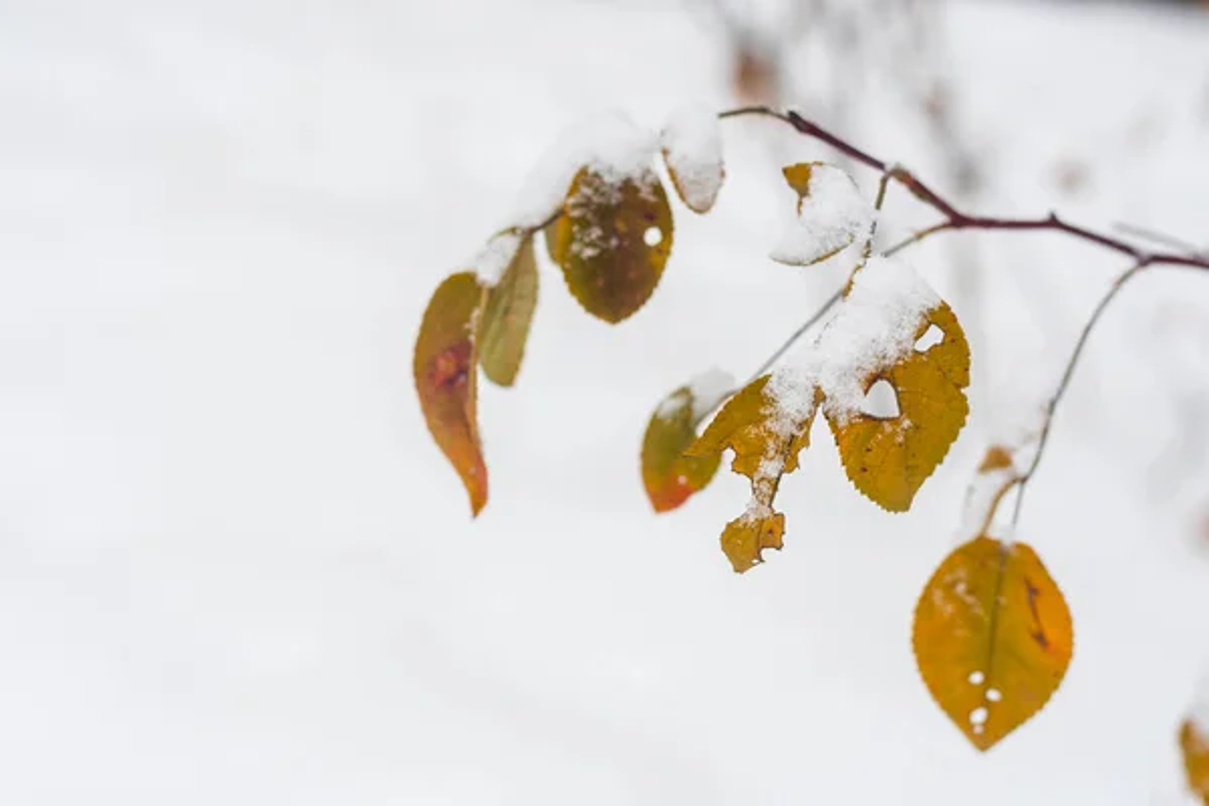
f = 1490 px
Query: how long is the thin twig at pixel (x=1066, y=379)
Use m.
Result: 0.063 m.
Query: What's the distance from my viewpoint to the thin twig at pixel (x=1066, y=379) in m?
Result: 0.326 m.
